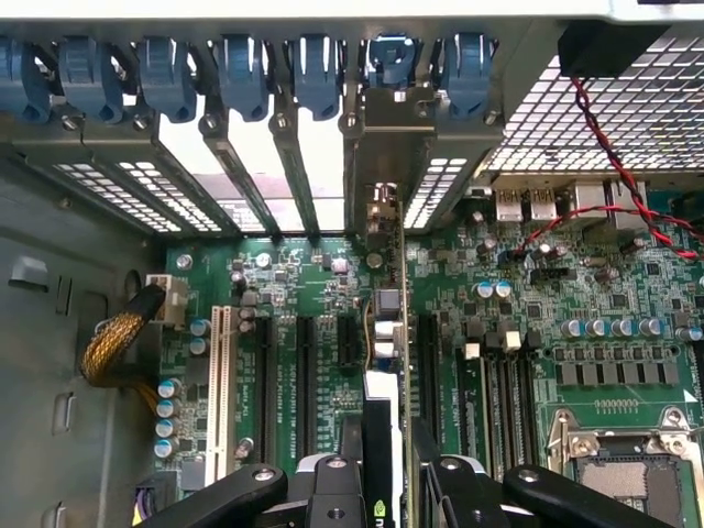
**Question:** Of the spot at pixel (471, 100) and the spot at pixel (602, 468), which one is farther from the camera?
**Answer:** spot at pixel (602, 468)

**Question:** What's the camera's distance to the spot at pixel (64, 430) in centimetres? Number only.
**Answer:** 15.7

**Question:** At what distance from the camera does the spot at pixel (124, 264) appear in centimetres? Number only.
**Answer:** 20.1

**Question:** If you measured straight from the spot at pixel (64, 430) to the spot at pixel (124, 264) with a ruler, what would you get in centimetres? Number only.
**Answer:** 7.6

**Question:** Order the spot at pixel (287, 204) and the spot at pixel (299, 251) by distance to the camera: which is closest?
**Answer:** spot at pixel (287, 204)

